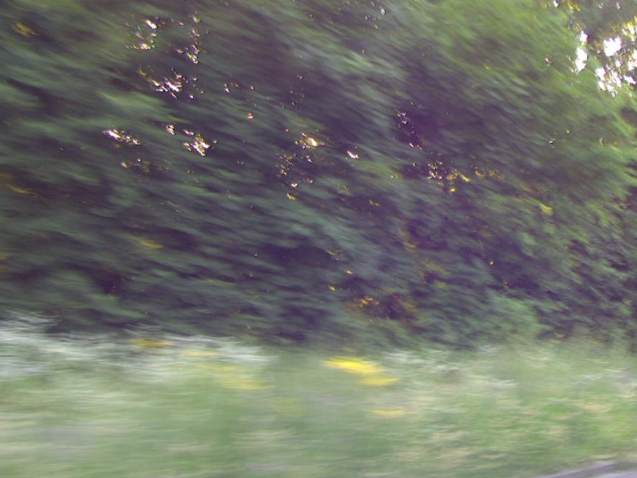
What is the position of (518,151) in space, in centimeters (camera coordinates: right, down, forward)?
(390, -165, 1484)

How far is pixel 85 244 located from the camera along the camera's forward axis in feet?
32.3

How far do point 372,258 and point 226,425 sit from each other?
637 cm

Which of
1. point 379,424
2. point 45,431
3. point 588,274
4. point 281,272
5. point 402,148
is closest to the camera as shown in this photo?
point 45,431

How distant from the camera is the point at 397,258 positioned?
1320 cm

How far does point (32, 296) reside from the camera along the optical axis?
9.87 meters

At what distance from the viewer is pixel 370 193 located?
40.6 feet

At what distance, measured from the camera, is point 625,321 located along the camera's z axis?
15.5 metres

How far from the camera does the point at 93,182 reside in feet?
31.8

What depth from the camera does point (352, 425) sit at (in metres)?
6.66

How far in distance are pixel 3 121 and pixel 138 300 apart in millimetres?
2566

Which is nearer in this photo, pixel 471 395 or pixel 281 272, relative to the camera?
pixel 471 395

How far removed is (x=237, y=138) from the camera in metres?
10.6

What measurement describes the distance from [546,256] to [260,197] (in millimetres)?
5883

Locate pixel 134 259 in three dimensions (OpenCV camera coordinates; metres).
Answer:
(-2.32, 0.27, 10.14)

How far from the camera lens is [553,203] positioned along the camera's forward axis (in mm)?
13565

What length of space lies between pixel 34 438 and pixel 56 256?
15.8 ft

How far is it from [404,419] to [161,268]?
509 cm

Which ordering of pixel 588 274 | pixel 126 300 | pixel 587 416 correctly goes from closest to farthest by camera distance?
pixel 587 416, pixel 126 300, pixel 588 274

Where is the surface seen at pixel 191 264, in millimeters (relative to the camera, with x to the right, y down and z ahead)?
(-1691, 343, 10610)

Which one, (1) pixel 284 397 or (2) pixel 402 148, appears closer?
(1) pixel 284 397

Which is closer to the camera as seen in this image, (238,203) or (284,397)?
(284,397)

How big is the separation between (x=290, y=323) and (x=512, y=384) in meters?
5.16
